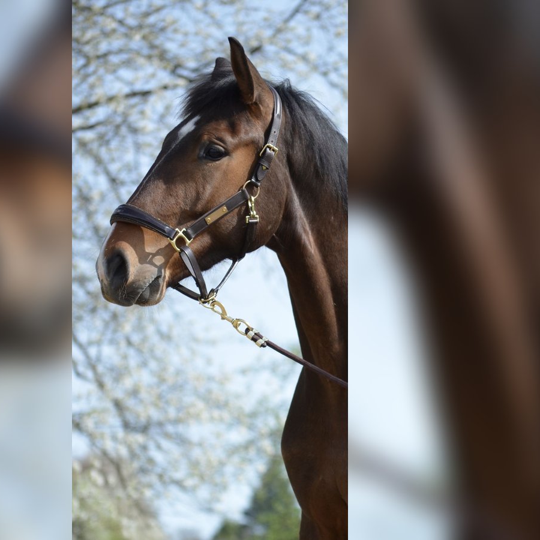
Q1. What's the distance from my viewpoint to the lead rope at pixel (263, 339)?
A1. ~247 centimetres

